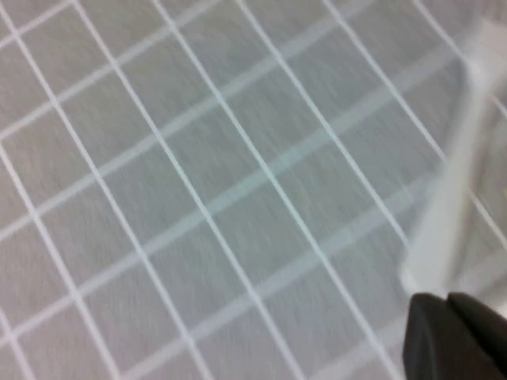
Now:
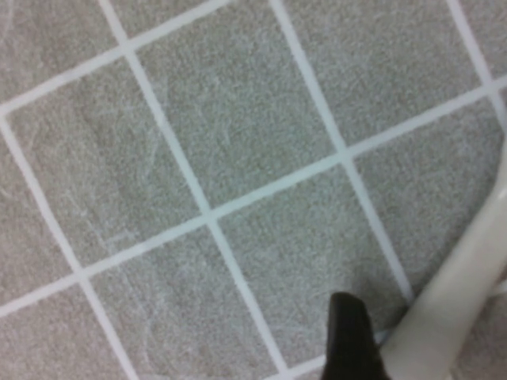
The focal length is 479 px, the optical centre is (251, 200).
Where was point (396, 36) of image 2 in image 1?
[408, 39]
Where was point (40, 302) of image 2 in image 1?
[248, 188]
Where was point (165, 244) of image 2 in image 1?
[309, 149]
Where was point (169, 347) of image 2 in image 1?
[318, 202]
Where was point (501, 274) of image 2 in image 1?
[485, 139]
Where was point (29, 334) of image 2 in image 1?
[243, 206]
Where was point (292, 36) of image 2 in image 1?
[359, 45]
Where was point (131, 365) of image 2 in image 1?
[299, 215]
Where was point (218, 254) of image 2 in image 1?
[337, 151]
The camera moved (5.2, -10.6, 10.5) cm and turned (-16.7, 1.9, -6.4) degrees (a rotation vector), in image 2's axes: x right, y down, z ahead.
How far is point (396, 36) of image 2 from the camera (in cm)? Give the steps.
Match in image 1: (408, 39)
Lens distortion: small
With the camera's turn undone = (408, 39) rotated by (16.7, -1.9, 6.4) degrees = (441, -113)
Parallax in y = -113 − 36 = -149 px
Pixels from centre = -113 − 200 = -313 px
Depth = (focal length × move down − pixels from centre × move ahead) / parallax = (479 × (-10.6) − (-313) × 10.5) / (-149) = (-5077.4 − (-3286.5)) / (-149) = -1790.9 / (-149) = 12.0 cm
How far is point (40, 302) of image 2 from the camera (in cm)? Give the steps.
Match in image 1: (248, 188)
Lens distortion: small
With the camera's turn undone = (248, 188) rotated by (16.7, -1.9, 6.4) degrees = (241, 42)
Parallax in y = 42 − 302 = -260 px
Pixels from centre = 42 − 200 = -158 px
Depth = (focal length × move down − pixels from centre × move ahead) / parallax = (479 × (-10.6) − (-158) × 10.5) / (-260) = (-5077.4 − (-1659)) / (-260) = -3418.4 / (-260) = 13.1 cm
